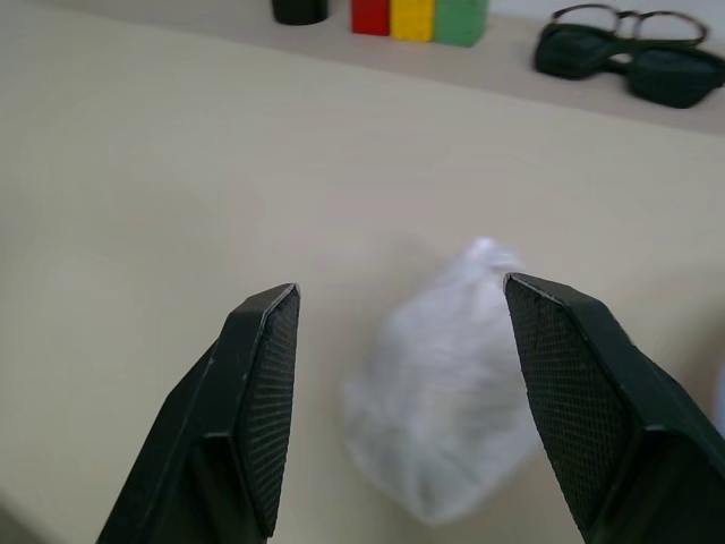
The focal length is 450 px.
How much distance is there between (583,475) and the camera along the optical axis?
67 mm

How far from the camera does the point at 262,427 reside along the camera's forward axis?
2.72 inches

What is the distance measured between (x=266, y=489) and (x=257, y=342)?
0.023m

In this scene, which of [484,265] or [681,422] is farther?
[484,265]

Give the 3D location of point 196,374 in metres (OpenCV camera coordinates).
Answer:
(-0.024, 0.015, 0.066)

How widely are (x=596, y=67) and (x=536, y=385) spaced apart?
0.383 metres

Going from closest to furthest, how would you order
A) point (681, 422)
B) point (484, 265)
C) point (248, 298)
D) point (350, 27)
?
1. point (681, 422)
2. point (248, 298)
3. point (484, 265)
4. point (350, 27)

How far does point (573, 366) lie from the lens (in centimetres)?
7.1

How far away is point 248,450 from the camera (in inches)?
2.50

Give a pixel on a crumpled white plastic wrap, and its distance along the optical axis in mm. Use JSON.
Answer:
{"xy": [448, 391], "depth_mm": 139}

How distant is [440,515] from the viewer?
0.108 m

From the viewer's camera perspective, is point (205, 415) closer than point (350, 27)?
Yes

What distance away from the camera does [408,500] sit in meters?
0.113

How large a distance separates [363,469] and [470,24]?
43.0cm

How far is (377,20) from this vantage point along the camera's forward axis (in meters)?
0.455

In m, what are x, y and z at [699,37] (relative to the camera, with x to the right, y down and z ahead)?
(0.317, -0.217, 0.412)

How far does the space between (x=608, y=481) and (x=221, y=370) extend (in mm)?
57

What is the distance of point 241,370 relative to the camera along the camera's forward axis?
0.066 metres
